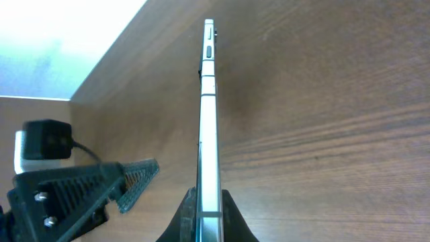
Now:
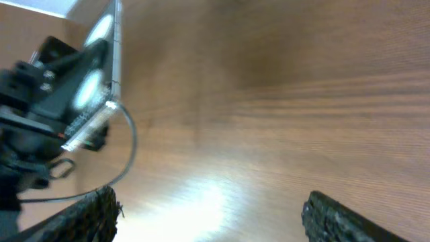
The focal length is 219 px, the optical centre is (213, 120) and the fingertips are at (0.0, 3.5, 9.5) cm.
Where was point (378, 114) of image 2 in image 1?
[325, 156]
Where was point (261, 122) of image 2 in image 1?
[241, 173]
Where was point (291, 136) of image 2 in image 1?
[267, 182]
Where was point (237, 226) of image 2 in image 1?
out of view
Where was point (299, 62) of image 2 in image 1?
[260, 121]
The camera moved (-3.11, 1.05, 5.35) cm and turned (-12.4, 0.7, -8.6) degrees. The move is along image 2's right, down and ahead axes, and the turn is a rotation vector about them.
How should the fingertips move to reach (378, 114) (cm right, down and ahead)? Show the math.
In image 1: (325, 156)
Lens distortion: small
With the camera's turn undone = (325, 156) rotated by (12.4, -0.7, 8.6) degrees = (317, 124)
Disparity in x = 317 - 378 = -61 px
Pixels from centre = 317 - 213 = 104 px
Depth = (focal length * move right - pixels from centre * move ahead) / disparity = (219 * (-3.11) - 104 * 5.35) / (-61) = (-681.09 - 556.4) / (-61) = -1237.49 / (-61) = 20.3 cm
Right of the camera ~ 15.6 cm
Down from the camera ~ -0.6 cm
From the fingertips = (right, down, depth) - fingertips = (15.6, -0.6, 20.3) - (0.0, 3.5, 9.5) = (15.6, -4.1, 10.8) cm
Between the fingers? no
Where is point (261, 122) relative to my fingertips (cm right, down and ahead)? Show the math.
In image 1: (241, 173)
Lens distortion: small
With the camera's turn undone = (241, 173) rotated by (12.4, -0.7, 8.6) degrees = (233, 128)
Disparity in x = 233 - 261 = -28 px
Pixels from centre = 233 - 213 = 20 px
Depth = (focal length * move right - pixels from centre * move ahead) / disparity = (219 * (-3.11) - 20 * 5.35) / (-28) = (-681.09 - 107) / (-28) = -788.09 / (-28) = 28.1 cm
Right of the camera = (x - centre x) * depth / focal length = (261 - 213) * 28.1 / 219 = 6.2 cm
Down from the camera = (y - centre y) * depth / focal length = (122 - 120) * 28.1 / 219 = 0.3 cm
From the fingertips = (right, down, depth) - fingertips = (6.2, 0.3, 28.1) - (0.0, 3.5, 9.5) = (6.2, -3.2, 18.6) cm
Between the fingers? no
